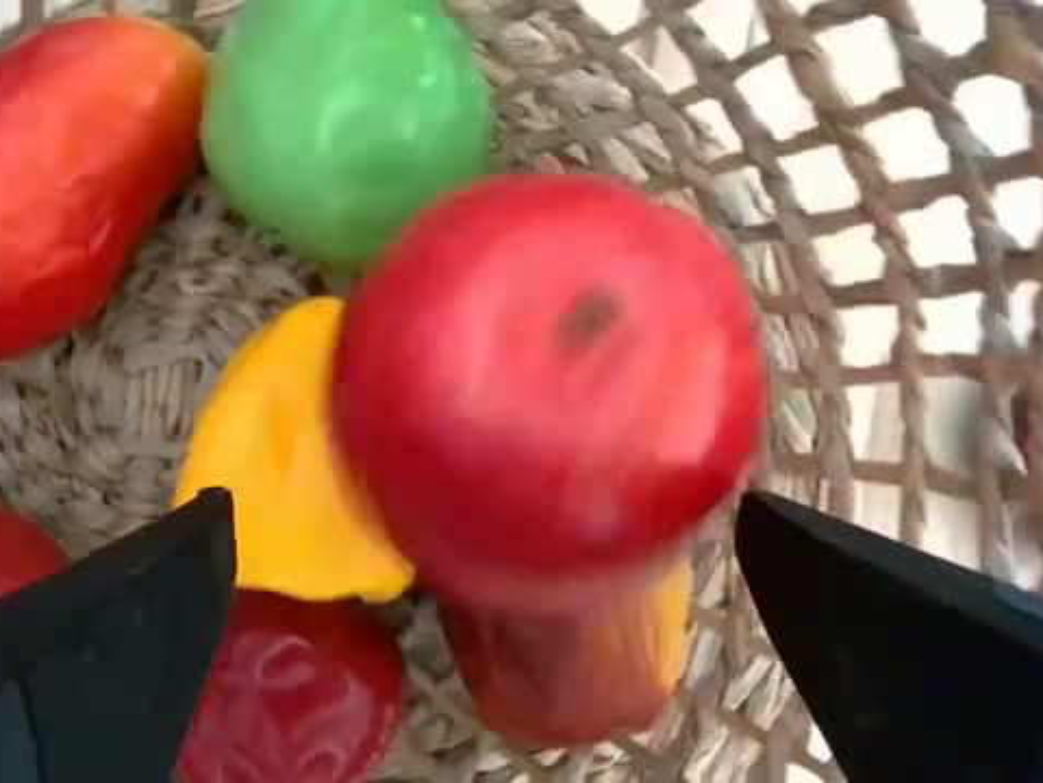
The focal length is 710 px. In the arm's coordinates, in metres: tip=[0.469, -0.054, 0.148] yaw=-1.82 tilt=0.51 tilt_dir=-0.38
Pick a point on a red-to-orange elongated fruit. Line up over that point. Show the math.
Red-to-orange elongated fruit: at (42, 164)
Where the gripper would land: (482, 512)
Offset right in the image ≈ -0.107 m
Offset up in the image ≈ 0.087 m
Image right, in the arm's axes = (cos(yaw), sin(yaw)) = (cos(-1.82), sin(-1.82)) = (-0.247, -0.969)
Image up, in the arm's axes = (-sin(yaw), cos(yaw)) = (0.969, -0.247)
Move = offset right * image right + offset up * image up = -0.107 * (-0.247, -0.969) + 0.087 * (0.969, -0.247) = (0.111, 0.082) m
New position = tip + move = (0.469, -0.054) + (0.111, 0.082) = (0.580, 0.028) m
Length of the move = sqrt(0.111^2 + 0.082^2) = 0.138 m
Lined up to begin with (within 0.02 m)? 0.138 >= 0.02, so no
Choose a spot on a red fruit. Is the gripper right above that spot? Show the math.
Red fruit: at (550, 394)
Where the gripper would land: (482, 512)
Offset right in the image ≈ 0.011 m
Offset up in the image ≈ 0.020 m
Image right, in the arm's axes = (cos(yaw), sin(yaw)) = (cos(-1.82), sin(-1.82)) = (-0.247, -0.969)
Image up, in the arm's axes = (-sin(yaw), cos(yaw)) = (0.969, -0.247)
Move = offset right * image right + offset up * image up = 0.011 * (-0.247, -0.969) + 0.020 * (0.969, -0.247) = (0.017, -0.016) m
New position = tip + move = (0.469, -0.054) + (0.017, -0.016) = (0.486, -0.070) m
Length of the move = sqrt(0.017^2 + (-0.016)^2) = 0.023 m
Lined up (within 0.02 m)? 0.023 >= 0.02, so no
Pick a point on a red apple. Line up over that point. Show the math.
Red apple: at (298, 714)
Where the gripper would land: (482, 512)
Offset right in the image ≈ -0.038 m
Offset up in the image ≈ -0.052 m
Image right, in the arm's axes = (cos(yaw), sin(yaw)) = (cos(-1.82), sin(-1.82)) = (-0.247, -0.969)
Image up, in the arm's axes = (-sin(yaw), cos(yaw)) = (0.969, -0.247)
Move = offset right * image right + offset up * image up = -0.038 * (-0.247, -0.969) + (-0.052) * (0.969, -0.247) = (-0.041, 0.050) m
New position = tip + move = (0.469, -0.054) + (-0.041, 0.050) = (0.428, -0.004) m
Length of the move = sqrt((-0.041)^2 + 0.050^2) = 0.065 m
Lined up to begin with (within 0.02 m)? 0.065 >= 0.02, so no
